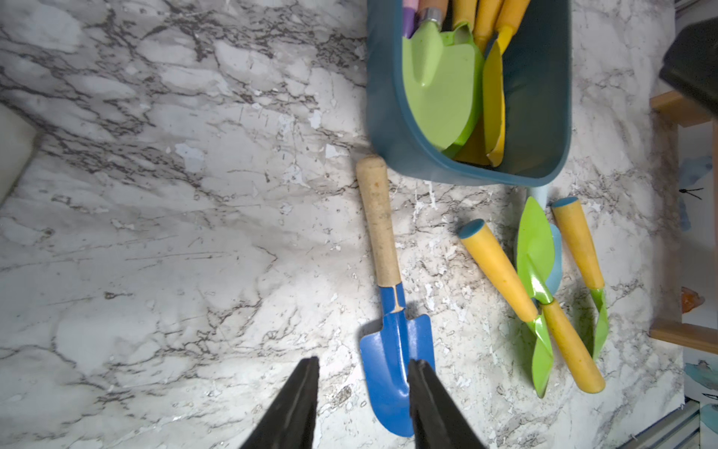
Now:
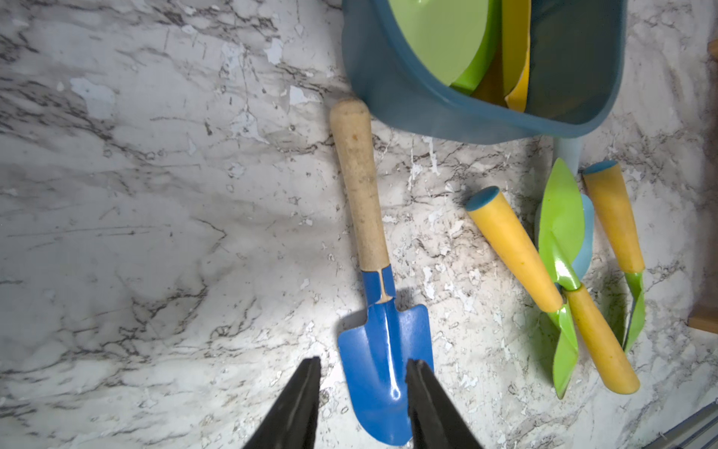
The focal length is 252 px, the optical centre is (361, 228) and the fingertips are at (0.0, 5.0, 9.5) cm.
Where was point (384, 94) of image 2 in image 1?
[397, 152]
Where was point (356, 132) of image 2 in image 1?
[378, 180]
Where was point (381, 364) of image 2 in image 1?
[393, 365]
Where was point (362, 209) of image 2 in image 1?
[381, 238]
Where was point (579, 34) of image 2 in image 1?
[539, 107]
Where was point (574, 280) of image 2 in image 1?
[547, 295]
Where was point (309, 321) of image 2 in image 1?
[336, 327]
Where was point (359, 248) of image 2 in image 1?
[378, 269]
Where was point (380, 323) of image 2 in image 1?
[393, 330]
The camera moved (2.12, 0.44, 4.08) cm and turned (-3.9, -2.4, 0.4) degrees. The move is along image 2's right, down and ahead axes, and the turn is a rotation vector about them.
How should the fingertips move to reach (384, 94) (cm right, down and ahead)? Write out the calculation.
In image 1: (397, 152)
Lens distortion: small
With the camera's turn undone = (397, 152) rotated by (3.9, 2.4, -0.4) degrees = (408, 132)
Shift in y = 132 − 94 = 38 px
Pixels from centre = 132 − 228 = -96 px
Depth = (focal length × move down − pixels from centre × move ahead) / shift = (252 × 0.44 − (-96) × 4.08) / 38 = (110.88 − (-391.68)) / 38 = 502.56 / 38 = 13.2 cm
Right of the camera ≈ 1.2 cm
Down from the camera ≈ -6.6 cm
Offset = (right, down, depth) − fingertips = (1.2, -6.6, 13.2) − (0.0, 5.0, 9.5) = (1.2, -11.6, 3.7) cm
Would closing now pinch that exact spot? no
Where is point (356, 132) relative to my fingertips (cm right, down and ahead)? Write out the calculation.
In image 1: (378, 180)
Lens distortion: small
With the camera's turn undone = (378, 180) rotated by (3.9, 2.4, -0.4) degrees = (389, 162)
Shift in x = 389 − 356 = 33 px
Pixels from centre = 389 − 361 = 28 px
Depth = (focal length × move right − pixels from centre × move ahead) / shift = (252 × 2.12 − 28 × 4.08) / 33 = (534.24 − 114.24) / 33 = 420 / 33 = 12.7 cm
Right of the camera ≈ -0.3 cm
Down from the camera ≈ -4.6 cm
Offset = (right, down, depth) − fingertips = (-0.3, -4.6, 12.7) − (0.0, 5.0, 9.5) = (-0.3, -9.6, 3.2) cm
Would closing now pinch that exact spot? no
